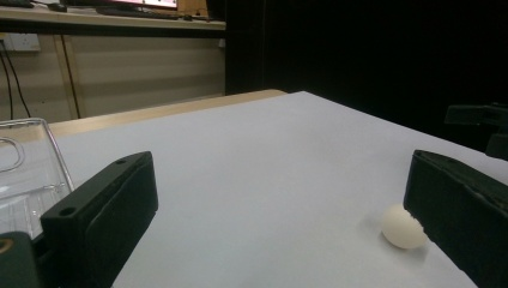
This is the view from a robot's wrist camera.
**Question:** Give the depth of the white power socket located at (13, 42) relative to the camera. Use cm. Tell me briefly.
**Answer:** The white power socket located at (13, 42) sits 106.6 centimetres from the camera.

